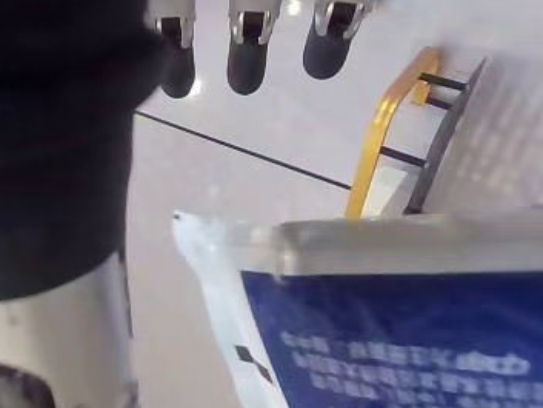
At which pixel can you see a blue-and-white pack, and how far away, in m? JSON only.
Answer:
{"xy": [433, 351], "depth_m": 0.166}

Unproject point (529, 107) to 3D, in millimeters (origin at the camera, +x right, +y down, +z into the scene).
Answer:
(217, -84, 454)

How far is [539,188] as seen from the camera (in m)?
0.488

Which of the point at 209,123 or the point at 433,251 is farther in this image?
the point at 209,123

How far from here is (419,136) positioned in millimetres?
507

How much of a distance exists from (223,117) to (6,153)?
57.1 centimetres

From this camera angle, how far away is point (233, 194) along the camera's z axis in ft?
2.182

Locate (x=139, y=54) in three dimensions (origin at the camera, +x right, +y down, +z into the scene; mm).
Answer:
(-17, -20, 59)

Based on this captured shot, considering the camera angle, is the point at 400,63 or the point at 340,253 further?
the point at 400,63

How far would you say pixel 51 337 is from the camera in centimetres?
5.9

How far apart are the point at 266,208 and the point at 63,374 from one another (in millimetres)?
587

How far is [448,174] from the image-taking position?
51.9 centimetres

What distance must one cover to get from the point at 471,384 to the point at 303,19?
15.94 inches

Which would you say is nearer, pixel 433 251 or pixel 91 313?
pixel 91 313

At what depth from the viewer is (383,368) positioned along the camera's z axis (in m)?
0.177

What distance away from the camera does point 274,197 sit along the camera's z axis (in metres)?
0.636

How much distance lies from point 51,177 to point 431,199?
1.722ft

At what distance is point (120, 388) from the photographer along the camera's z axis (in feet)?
0.265
